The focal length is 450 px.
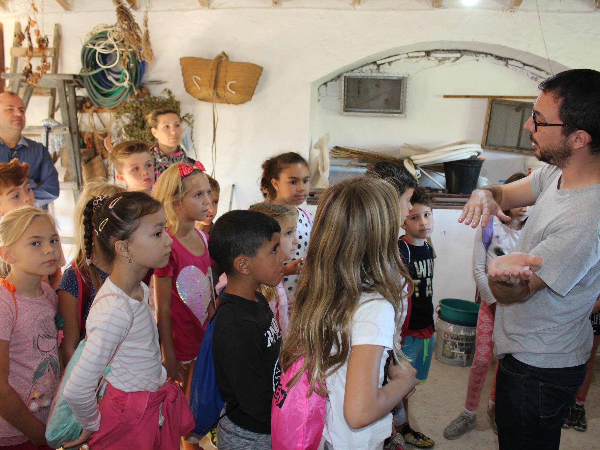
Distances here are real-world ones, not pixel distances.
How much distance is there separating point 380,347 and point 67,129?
4.03 meters

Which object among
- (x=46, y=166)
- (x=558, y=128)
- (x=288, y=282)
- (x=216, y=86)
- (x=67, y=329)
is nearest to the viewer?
(x=558, y=128)

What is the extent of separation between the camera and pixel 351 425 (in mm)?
1238

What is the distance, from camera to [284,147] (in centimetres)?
457

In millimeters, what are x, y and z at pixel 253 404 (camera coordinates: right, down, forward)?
(-156, 599, 1521)

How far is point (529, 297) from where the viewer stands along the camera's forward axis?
162 centimetres

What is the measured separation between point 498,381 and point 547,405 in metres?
0.19

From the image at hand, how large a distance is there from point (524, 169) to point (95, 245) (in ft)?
14.4

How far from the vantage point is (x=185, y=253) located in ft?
7.35

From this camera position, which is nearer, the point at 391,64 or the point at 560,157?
the point at 560,157

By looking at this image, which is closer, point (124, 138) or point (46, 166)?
point (46, 166)

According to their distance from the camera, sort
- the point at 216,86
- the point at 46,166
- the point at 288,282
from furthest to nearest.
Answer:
the point at 216,86 → the point at 46,166 → the point at 288,282

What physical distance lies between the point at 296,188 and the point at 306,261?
133 cm

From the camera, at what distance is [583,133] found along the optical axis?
1.54 metres

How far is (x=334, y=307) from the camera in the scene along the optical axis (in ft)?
4.43

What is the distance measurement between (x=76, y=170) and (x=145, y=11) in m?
1.70

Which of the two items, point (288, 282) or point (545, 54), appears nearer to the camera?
point (288, 282)

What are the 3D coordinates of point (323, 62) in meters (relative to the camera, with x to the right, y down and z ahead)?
(0.23, -1.57, 4.40)

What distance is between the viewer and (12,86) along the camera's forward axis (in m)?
4.18

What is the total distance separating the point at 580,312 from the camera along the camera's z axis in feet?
5.30

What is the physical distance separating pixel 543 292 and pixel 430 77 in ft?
12.1

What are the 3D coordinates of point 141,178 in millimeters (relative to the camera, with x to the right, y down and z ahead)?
(-1097, -320, 3154)

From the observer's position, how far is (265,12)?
4401 millimetres
